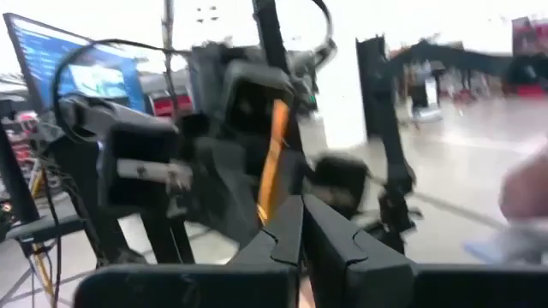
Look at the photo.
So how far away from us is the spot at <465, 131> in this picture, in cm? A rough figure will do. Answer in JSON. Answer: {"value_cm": 413}
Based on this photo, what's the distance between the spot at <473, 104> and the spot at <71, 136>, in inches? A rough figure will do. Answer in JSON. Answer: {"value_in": 255}
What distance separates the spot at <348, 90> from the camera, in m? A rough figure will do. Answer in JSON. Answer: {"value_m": 4.28}
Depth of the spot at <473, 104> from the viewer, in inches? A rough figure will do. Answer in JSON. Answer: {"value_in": 209}
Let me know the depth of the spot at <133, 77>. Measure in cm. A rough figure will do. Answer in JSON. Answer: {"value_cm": 120}
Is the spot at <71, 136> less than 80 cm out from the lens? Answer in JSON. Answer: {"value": true}
